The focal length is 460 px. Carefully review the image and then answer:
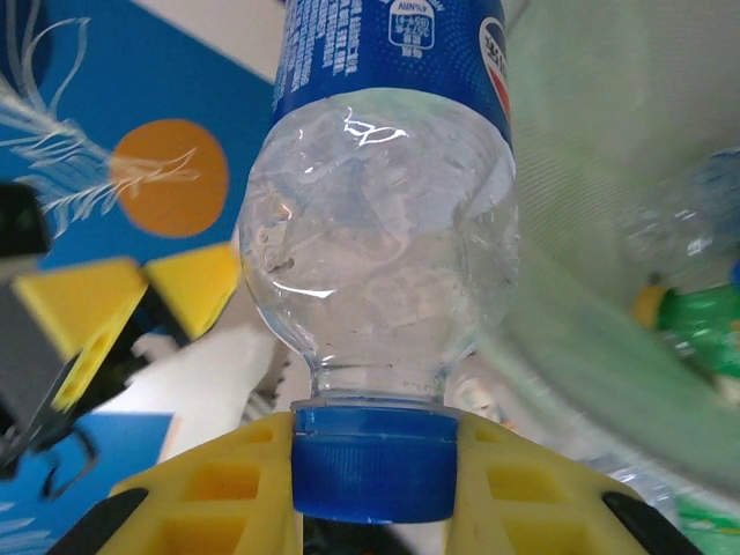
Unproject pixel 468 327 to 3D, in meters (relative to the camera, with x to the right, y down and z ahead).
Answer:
(0.019, 0.010, 0.086)

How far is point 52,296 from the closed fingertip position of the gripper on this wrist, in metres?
0.138

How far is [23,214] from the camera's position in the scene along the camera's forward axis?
242 mm

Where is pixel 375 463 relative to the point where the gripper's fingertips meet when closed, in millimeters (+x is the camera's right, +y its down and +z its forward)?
(0, -3, -19)

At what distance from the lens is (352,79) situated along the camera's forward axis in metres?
0.085

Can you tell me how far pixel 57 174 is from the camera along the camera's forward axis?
538 mm

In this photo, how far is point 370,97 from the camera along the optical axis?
84mm

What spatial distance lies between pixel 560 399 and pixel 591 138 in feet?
0.607

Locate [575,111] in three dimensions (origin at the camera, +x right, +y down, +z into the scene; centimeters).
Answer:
(11.8, -9.5, 25.7)

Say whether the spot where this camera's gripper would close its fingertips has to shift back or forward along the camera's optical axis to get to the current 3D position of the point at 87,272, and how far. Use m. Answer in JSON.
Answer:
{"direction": "forward", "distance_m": 0.078}

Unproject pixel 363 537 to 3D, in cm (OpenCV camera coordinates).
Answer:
(-0.5, 31.3, 54.3)

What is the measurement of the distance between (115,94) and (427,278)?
2.025 feet

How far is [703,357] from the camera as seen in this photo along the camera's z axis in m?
0.293

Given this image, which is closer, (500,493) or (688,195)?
(500,493)

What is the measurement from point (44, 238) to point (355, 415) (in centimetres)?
25.6

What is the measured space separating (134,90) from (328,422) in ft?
2.052

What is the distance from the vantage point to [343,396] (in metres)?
0.080

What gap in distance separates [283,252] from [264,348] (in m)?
0.748

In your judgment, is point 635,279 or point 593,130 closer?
point 593,130

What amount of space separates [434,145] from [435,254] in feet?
0.070

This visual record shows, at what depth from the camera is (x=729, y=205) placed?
30.4cm

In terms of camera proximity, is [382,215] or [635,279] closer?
[382,215]

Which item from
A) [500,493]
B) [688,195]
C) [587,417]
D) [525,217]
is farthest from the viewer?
[688,195]

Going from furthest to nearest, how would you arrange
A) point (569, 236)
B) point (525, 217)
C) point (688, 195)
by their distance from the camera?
point (688, 195) > point (569, 236) > point (525, 217)

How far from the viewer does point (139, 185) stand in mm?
599

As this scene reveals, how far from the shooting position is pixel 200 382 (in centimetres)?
73.2

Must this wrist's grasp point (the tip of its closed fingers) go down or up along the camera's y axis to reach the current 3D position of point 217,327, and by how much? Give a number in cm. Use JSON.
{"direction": "down", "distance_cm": 4.7}
